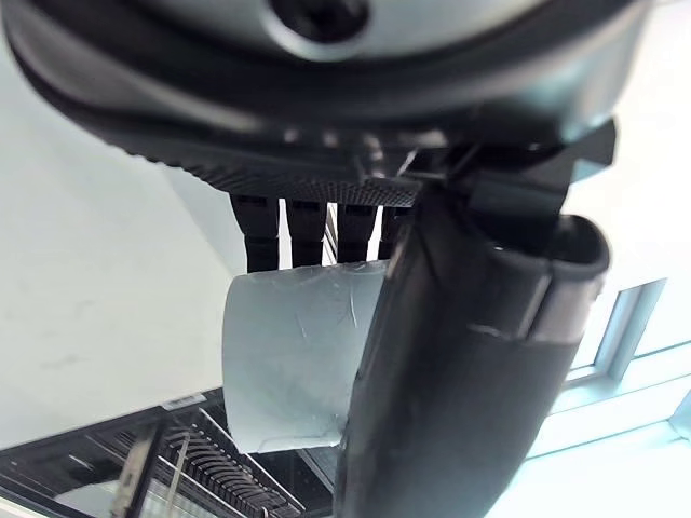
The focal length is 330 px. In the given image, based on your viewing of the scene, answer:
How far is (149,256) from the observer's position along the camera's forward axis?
0.923 ft

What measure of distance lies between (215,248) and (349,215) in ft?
0.642

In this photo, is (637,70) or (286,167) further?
(637,70)

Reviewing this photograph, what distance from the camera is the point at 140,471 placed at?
1.467ft

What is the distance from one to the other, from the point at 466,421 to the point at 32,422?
0.512 meters

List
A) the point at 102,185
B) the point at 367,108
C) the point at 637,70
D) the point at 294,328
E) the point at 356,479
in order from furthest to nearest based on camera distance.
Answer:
the point at 637,70 > the point at 102,185 > the point at 294,328 > the point at 356,479 > the point at 367,108

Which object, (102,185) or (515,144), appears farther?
(102,185)

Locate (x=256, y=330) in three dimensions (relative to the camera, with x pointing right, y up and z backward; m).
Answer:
(-0.034, -0.019, -0.108)

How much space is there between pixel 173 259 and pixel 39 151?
0.364ft

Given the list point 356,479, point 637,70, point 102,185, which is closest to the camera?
point 356,479

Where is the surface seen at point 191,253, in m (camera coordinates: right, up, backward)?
(-0.145, 0.016, -0.282)

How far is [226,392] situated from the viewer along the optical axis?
0.106 metres

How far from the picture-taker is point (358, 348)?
10.5 centimetres

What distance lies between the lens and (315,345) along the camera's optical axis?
0.348 feet

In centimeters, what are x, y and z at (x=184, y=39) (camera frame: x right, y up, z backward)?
(-2.3, 3.1, -4.3)

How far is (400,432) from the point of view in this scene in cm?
6.7

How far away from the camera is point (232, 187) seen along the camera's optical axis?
0.089m

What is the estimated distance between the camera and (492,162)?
2.12 inches

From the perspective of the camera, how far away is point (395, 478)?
71 mm

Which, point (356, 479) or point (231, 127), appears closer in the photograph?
point (231, 127)

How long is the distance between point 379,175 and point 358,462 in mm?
67
